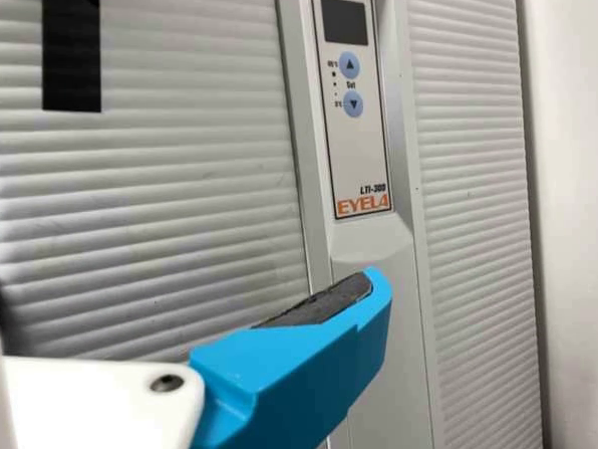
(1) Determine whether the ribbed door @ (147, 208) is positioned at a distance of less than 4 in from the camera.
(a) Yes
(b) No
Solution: (b) No
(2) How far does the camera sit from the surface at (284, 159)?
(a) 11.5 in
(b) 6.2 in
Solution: (b) 6.2 in
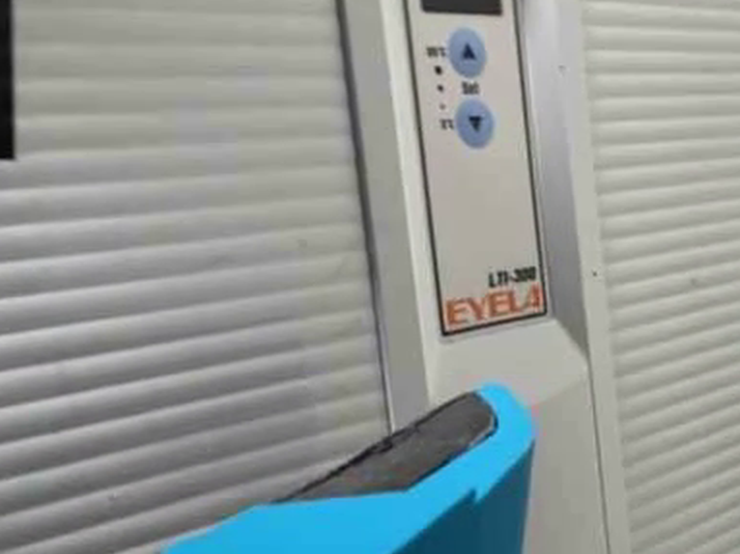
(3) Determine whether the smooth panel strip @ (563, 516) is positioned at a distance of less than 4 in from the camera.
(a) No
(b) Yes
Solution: (a) No
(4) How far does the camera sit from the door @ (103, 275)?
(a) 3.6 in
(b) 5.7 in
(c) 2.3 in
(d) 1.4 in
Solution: (b) 5.7 in
